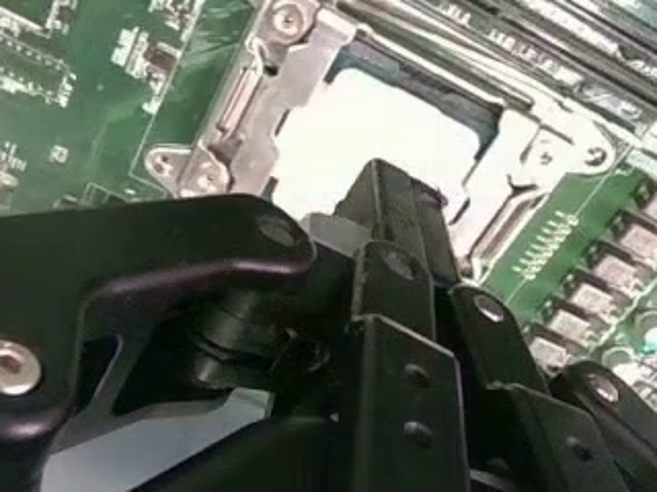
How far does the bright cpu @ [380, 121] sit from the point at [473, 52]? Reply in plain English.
2.7 cm

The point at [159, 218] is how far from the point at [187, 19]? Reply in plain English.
My estimate is 10.7 cm.

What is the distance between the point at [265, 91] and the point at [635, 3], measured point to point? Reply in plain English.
~8.7 cm

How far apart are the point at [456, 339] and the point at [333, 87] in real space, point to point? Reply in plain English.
Close to 9.3 cm.

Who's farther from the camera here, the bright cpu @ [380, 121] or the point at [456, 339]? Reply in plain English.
The bright cpu @ [380, 121] is further.

